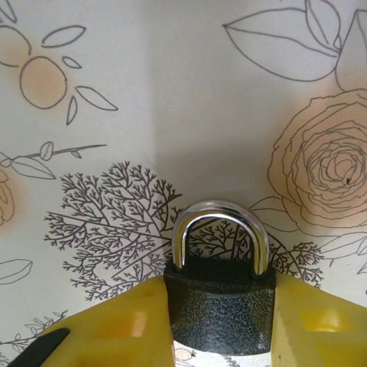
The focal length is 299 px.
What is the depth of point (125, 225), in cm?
8.8
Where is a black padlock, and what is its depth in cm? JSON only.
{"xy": [219, 306], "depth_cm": 8.2}
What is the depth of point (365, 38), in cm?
6.4
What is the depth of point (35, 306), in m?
0.106
